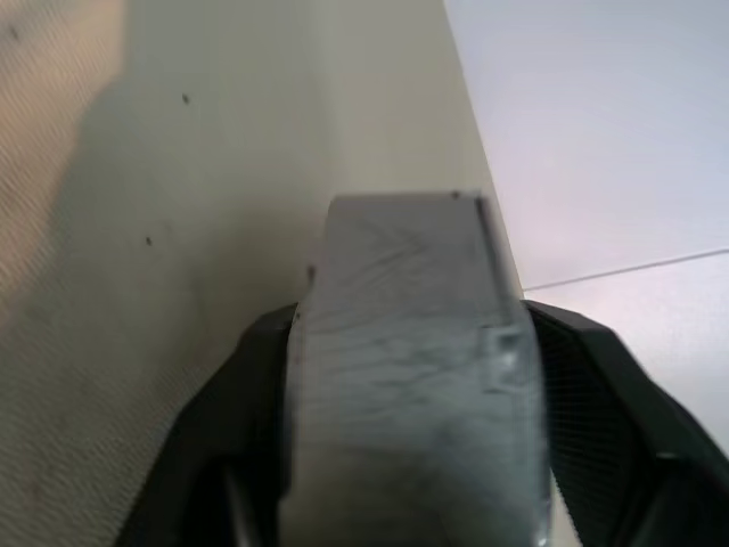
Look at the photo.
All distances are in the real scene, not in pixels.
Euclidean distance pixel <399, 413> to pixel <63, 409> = 0.055 m.
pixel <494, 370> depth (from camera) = 0.063 m.
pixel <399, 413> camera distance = 0.061 m.
